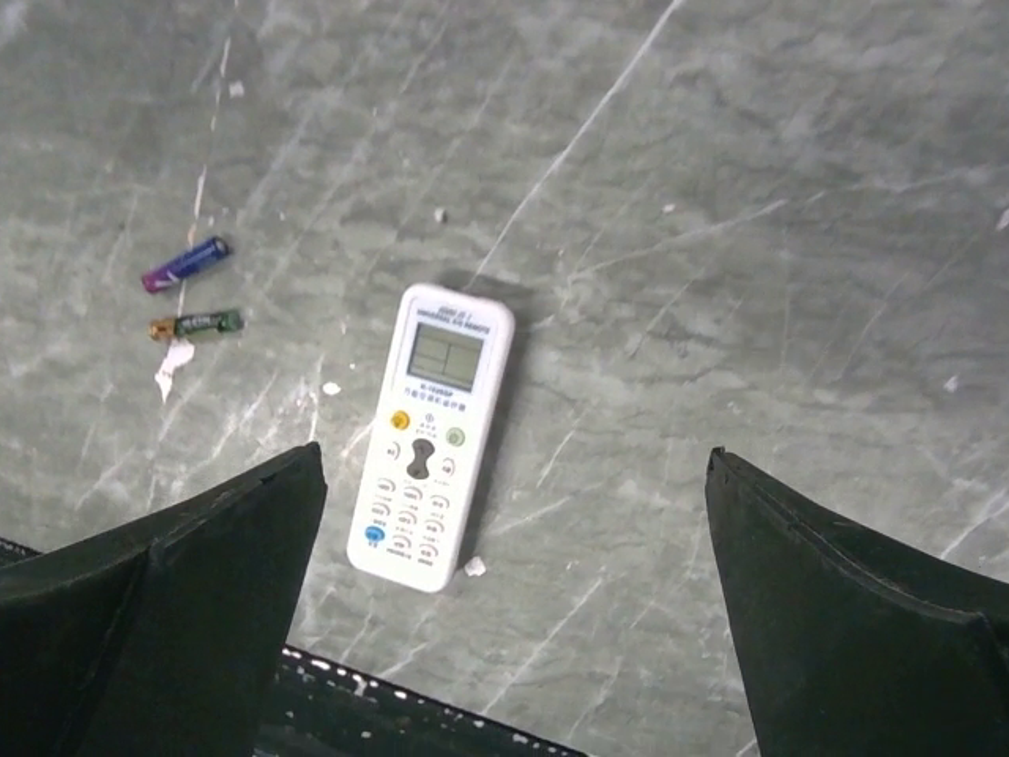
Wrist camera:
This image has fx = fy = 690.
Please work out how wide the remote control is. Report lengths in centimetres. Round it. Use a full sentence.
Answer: The remote control is roughly 5 centimeters across.
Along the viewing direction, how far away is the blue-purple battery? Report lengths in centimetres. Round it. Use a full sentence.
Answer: The estimated depth of the blue-purple battery from the camera is 31 centimeters.
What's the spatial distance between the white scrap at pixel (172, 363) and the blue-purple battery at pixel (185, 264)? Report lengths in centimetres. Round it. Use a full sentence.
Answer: A straight line from the white scrap to the blue-purple battery would be 5 centimeters long.
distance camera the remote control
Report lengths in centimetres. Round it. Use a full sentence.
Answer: The distance between the camera and the remote control comes out to 29 centimeters.
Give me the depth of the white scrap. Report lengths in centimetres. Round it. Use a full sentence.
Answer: The distance from the camera to the white scrap is 33 centimeters.
